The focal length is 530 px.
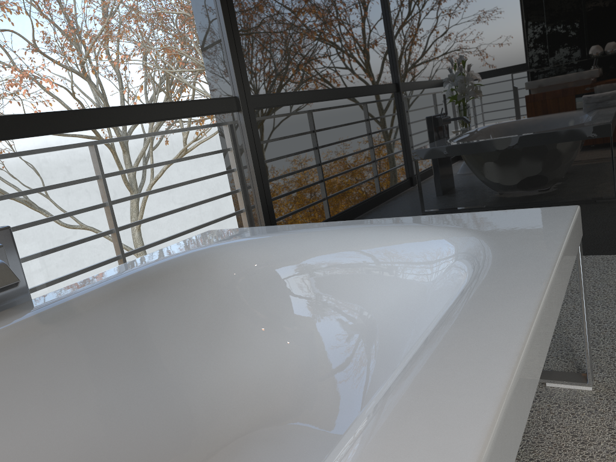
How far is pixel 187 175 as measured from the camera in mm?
4720

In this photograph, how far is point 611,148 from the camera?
2.37m

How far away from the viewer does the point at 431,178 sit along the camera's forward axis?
2.83 metres

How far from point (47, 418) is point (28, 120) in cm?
133

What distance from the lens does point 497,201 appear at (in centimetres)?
268

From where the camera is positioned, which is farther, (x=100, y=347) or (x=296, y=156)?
(x=296, y=156)

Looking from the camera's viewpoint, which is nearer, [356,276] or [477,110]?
[356,276]

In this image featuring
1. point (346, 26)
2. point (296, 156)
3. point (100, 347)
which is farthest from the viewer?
point (296, 156)

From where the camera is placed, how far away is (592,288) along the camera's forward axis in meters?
2.14

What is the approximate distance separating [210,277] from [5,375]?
649 mm

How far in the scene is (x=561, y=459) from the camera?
47.8 inches

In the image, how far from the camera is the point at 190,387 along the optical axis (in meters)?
1.55

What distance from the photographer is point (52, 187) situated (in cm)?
496

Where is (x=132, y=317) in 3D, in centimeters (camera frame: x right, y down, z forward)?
(-50, 26, 153)

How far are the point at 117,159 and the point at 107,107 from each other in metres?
15.6

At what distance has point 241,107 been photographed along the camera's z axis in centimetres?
325

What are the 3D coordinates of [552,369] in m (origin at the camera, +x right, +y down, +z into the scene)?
(0.73, 0.43, 1.60)

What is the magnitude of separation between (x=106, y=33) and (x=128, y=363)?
14.2 metres

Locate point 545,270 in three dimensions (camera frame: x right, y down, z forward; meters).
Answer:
(0.44, 0.08, 0.98)

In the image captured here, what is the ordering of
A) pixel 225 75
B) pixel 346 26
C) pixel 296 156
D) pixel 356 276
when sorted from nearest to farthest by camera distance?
pixel 356 276 < pixel 346 26 < pixel 296 156 < pixel 225 75

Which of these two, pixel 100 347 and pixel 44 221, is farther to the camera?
pixel 44 221

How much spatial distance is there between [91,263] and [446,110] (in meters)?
2.64

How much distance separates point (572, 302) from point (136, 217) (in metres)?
16.7
